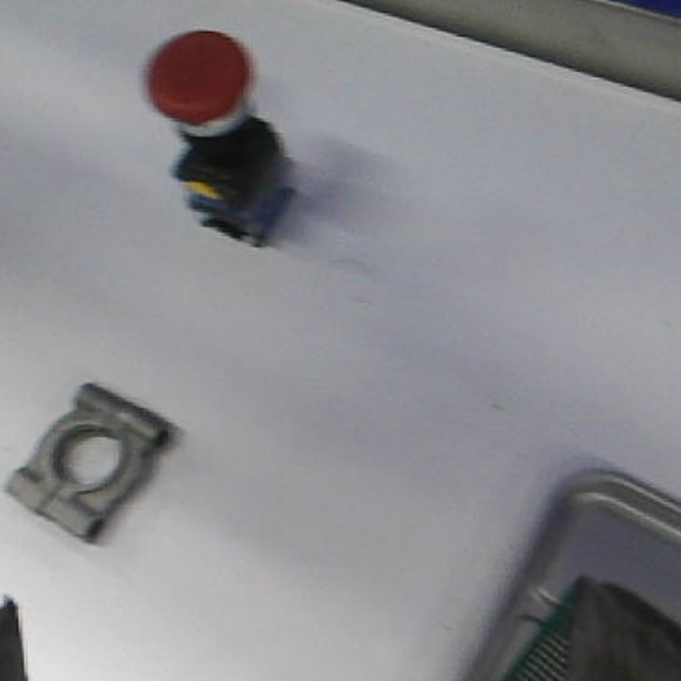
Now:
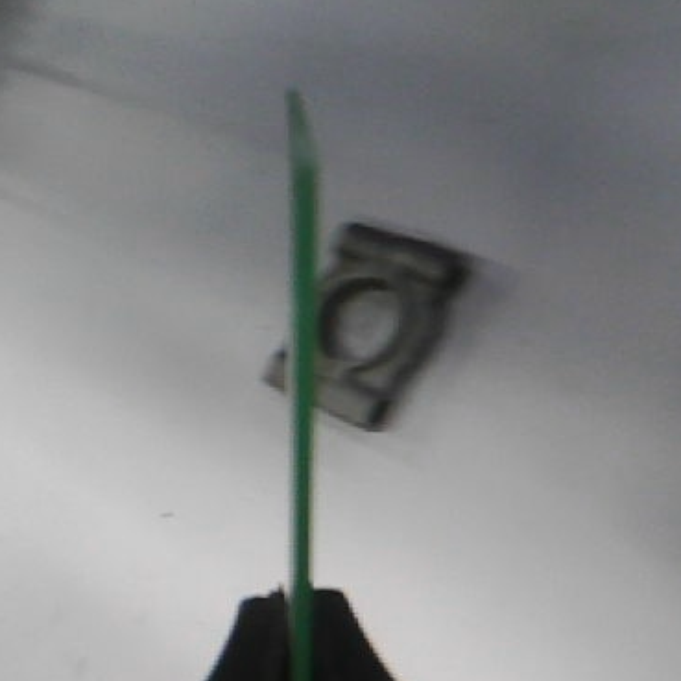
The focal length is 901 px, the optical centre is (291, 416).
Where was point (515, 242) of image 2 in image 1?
[210, 422]
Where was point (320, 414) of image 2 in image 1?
[46, 522]
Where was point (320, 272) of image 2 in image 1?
[62, 416]
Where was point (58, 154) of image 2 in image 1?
out of view
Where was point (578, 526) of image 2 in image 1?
[223, 626]
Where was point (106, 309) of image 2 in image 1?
out of view
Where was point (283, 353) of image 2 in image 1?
[23, 470]
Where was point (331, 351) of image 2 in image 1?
[62, 475]
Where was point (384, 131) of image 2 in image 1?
[129, 325]
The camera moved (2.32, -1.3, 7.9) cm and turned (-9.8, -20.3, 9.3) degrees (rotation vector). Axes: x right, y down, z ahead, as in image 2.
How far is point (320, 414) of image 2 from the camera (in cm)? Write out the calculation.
In image 1: (46, 522)
Lens distortion: small
Without the rotation = (46, 522) rotated by (9.8, 20.3, -9.3) degrees = (378, 377)
Shift in x = 378 - 320 = 58 px
Pixels from centre = 378 - 291 = 87 px
Depth = (focal length * move right - pixels from centre * move ahead) / shift = (901 * 2.32 - 87 * 7.9) / 58 = (2090.32 - 687.3) / 58 = 1403.02 / 58 = 24.2 cm
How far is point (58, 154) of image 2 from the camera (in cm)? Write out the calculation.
In image 1: out of view, so can't triangulate
Depth: about 30.8 cm
